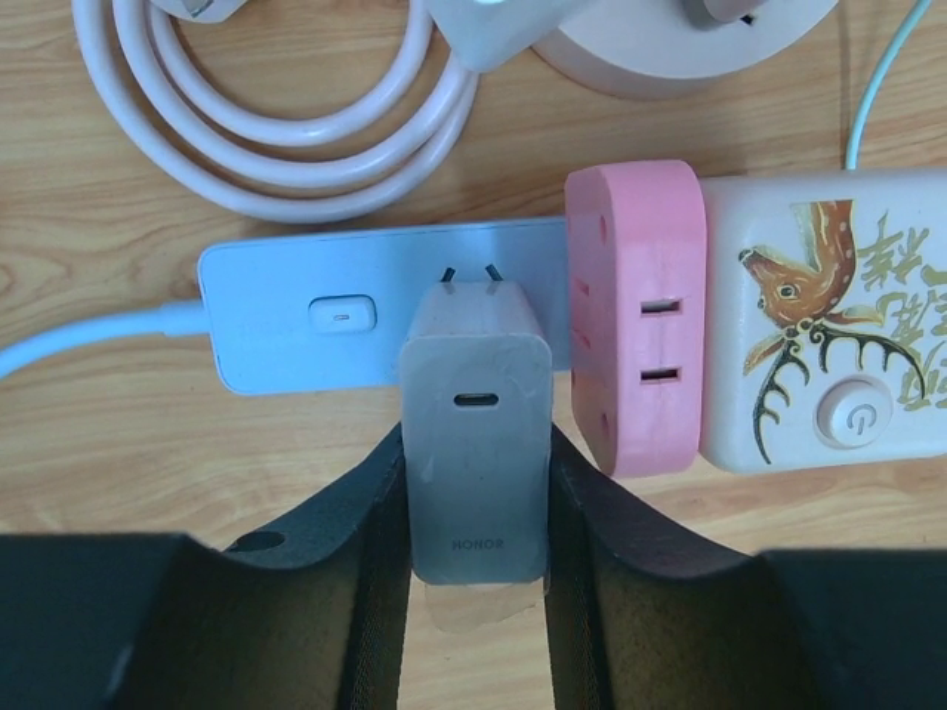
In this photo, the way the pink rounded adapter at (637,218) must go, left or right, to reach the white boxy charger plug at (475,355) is left.
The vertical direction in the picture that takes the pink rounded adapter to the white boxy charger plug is down.
